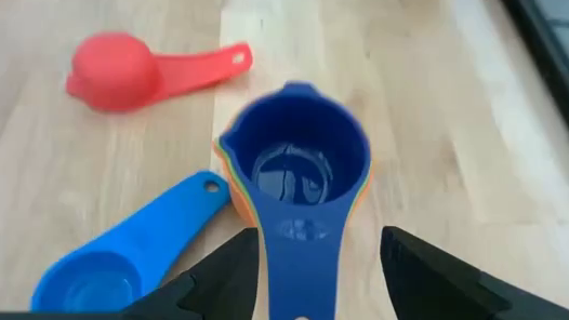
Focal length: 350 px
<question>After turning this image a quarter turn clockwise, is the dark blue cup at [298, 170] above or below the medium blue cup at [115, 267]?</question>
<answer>below</answer>
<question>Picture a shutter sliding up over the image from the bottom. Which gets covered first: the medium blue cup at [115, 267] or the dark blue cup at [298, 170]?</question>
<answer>the medium blue cup</answer>
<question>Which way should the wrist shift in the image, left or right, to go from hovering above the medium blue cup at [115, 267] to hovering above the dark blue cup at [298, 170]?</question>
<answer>right</answer>
